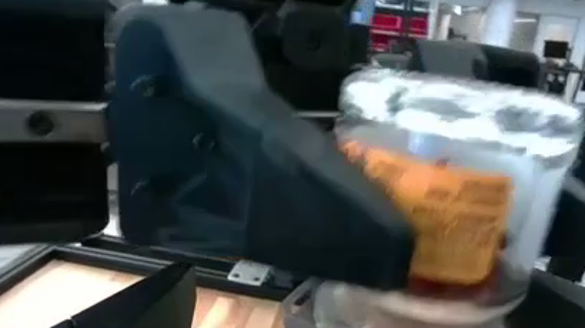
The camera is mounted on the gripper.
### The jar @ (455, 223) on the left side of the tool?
No

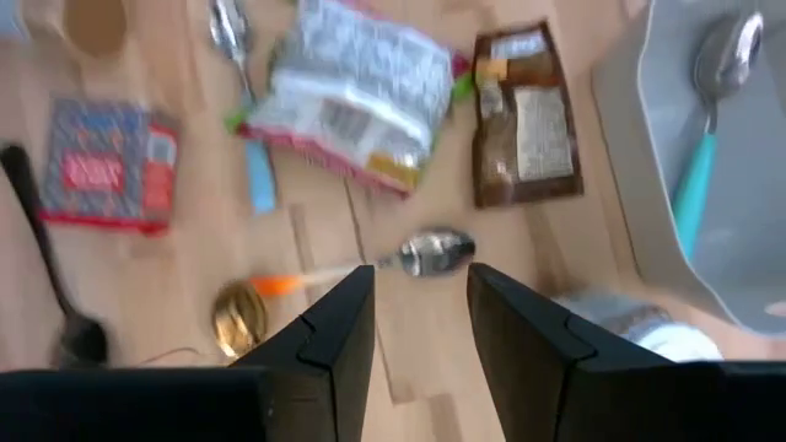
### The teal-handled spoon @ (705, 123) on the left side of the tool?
No

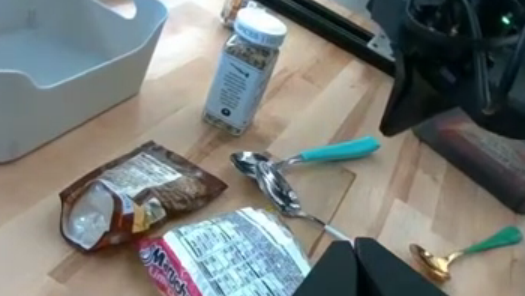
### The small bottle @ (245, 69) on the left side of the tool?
Yes

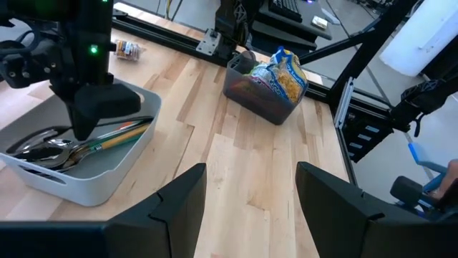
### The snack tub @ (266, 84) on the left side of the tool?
No

